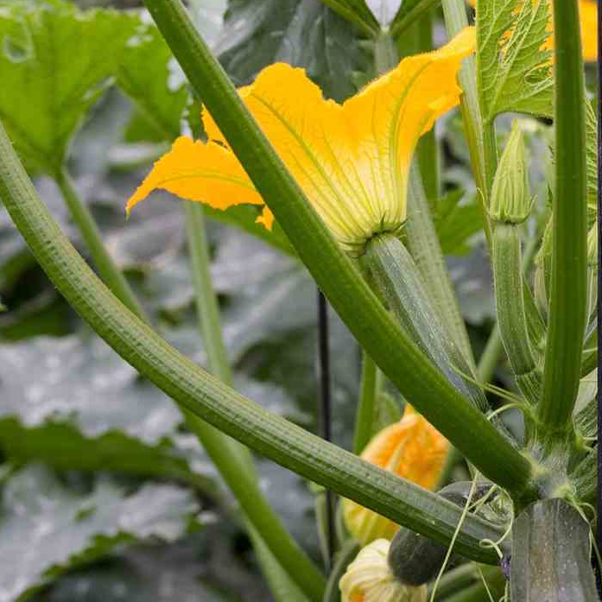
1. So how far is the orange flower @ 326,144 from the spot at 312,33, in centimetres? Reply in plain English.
The vector from the orange flower @ 326,144 to the spot at 312,33 has a length of 28.4 centimetres.
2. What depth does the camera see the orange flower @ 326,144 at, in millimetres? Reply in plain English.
The estimated depth of the orange flower @ 326,144 from the camera is 882 millimetres.
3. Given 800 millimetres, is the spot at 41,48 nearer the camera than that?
No
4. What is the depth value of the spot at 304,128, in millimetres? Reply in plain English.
The estimated depth of the spot at 304,128 from the camera is 875 millimetres.
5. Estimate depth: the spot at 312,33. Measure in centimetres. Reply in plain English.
The spot at 312,33 is at a depth of 114.8 centimetres.
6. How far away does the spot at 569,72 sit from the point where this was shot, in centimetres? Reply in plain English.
The spot at 569,72 is at a depth of 76.1 centimetres.
